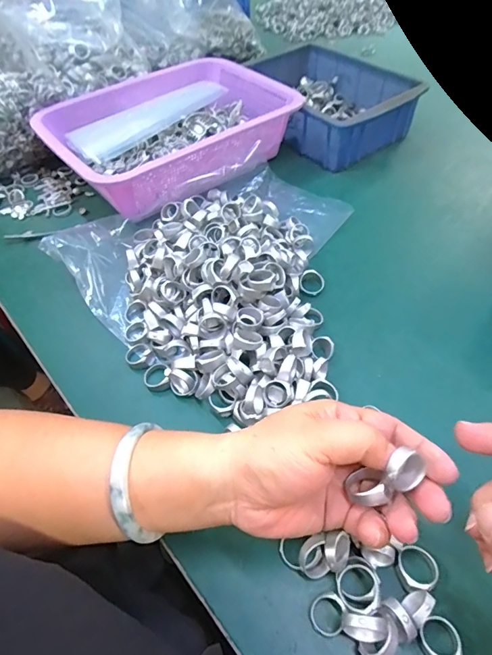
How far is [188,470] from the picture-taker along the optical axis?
220 millimetres

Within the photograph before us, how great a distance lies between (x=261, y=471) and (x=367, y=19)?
1.003 metres

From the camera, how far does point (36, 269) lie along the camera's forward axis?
451mm

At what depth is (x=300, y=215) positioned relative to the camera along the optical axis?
19.33 inches

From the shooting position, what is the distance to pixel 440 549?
0.893 ft

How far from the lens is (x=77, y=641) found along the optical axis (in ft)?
0.552

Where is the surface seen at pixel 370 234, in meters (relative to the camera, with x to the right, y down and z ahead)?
(0.144, -0.108, 0.468)

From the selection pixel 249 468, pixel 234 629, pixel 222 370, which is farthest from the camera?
pixel 222 370

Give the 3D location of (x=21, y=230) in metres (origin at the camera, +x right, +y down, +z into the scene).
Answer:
(-0.276, -0.119, 0.497)

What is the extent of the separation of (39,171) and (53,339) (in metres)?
0.306

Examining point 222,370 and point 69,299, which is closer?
point 222,370

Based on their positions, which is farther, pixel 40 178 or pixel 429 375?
pixel 40 178

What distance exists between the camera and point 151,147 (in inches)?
21.60

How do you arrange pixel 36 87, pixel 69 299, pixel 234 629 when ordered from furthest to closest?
pixel 36 87 → pixel 69 299 → pixel 234 629

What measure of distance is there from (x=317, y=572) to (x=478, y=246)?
37.5 centimetres

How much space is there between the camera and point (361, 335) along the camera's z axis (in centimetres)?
38.2

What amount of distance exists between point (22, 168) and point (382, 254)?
51.1 centimetres

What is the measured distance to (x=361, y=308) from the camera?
15.97 inches

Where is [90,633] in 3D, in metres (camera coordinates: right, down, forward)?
(-0.068, 0.134, 0.177)

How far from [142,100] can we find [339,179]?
0.310 metres

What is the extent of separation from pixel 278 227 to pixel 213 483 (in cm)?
31.9

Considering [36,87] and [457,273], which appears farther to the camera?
[36,87]

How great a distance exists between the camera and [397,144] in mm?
582
